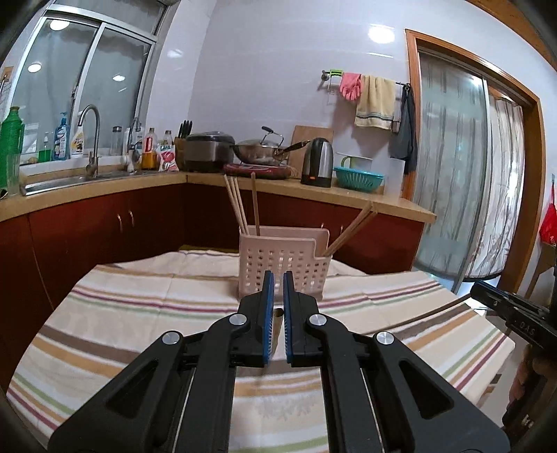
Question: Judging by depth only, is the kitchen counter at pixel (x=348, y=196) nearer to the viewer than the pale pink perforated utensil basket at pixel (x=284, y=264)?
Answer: no

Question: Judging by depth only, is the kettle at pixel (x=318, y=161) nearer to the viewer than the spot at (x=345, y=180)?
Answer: yes

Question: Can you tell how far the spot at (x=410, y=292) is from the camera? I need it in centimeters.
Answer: 48.7 cm

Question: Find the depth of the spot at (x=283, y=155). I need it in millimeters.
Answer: 1074 mm

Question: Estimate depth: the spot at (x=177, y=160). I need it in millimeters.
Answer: 1168 mm

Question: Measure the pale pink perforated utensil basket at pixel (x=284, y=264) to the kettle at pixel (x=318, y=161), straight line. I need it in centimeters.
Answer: 65.4 cm

